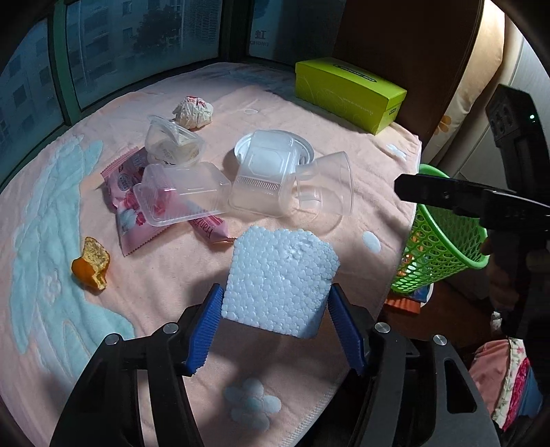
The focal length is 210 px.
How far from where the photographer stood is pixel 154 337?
66 mm

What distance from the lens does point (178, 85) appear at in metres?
0.417

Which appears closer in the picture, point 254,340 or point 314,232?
point 254,340

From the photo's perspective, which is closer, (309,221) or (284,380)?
(284,380)

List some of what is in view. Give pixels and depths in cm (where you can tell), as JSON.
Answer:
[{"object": "pink wrapper", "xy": [129, 206], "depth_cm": 18.3}, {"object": "pink-clothed bench", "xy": [309, 113], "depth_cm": 35.2}, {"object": "white foam block", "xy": [280, 279], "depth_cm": 11.8}, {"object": "orange peel", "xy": [91, 264]}, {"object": "green basket", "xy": [443, 248], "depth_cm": 28.3}]

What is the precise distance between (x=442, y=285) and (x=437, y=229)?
0.897 meters

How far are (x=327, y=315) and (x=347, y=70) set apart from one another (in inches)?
17.78

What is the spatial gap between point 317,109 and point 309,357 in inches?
16.71

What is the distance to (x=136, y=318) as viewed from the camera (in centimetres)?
13.6

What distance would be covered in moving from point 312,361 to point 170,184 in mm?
173

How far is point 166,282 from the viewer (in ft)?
0.515

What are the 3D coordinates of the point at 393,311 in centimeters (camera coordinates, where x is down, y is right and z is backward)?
(21.3, 32.6, -48.9)

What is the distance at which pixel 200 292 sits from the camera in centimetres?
15.7

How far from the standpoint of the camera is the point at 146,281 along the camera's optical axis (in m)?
0.154

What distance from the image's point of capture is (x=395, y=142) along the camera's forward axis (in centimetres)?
34.5

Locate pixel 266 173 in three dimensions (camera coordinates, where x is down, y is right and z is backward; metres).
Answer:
(-0.056, -0.007, -0.190)

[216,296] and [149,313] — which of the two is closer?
[216,296]

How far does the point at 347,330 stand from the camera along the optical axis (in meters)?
0.083
